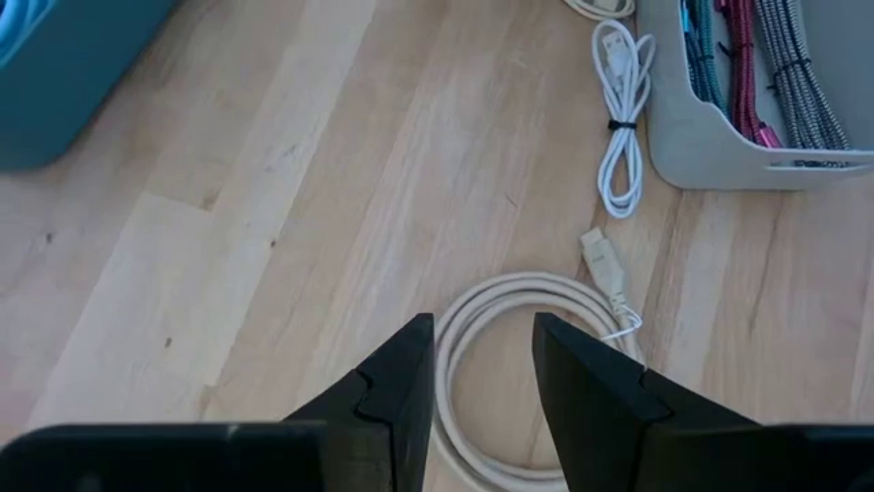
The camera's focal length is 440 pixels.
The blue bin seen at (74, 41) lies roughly 28.4 cm from the fingertips.
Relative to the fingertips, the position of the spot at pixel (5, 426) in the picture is lower.
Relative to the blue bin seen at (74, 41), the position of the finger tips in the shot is lower.
